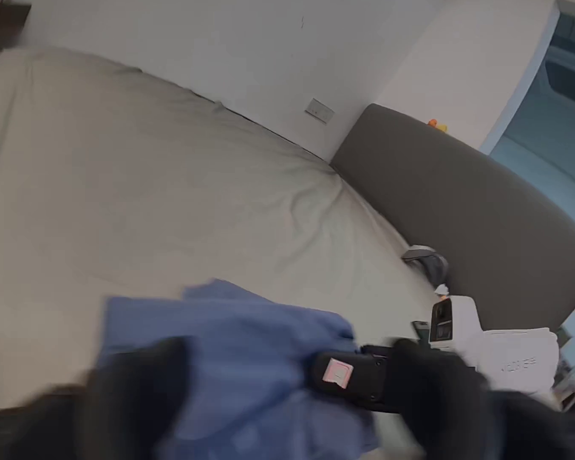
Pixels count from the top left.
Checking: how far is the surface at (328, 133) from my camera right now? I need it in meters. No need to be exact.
Approximately 1.45m

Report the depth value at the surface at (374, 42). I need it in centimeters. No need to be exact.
Approximately 112cm

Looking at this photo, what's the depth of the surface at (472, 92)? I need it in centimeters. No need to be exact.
Approximately 80cm

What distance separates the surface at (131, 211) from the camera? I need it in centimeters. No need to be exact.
Approximately 27cm

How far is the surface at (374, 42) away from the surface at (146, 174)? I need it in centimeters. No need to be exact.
Approximately 151cm

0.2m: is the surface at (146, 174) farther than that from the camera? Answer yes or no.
Yes

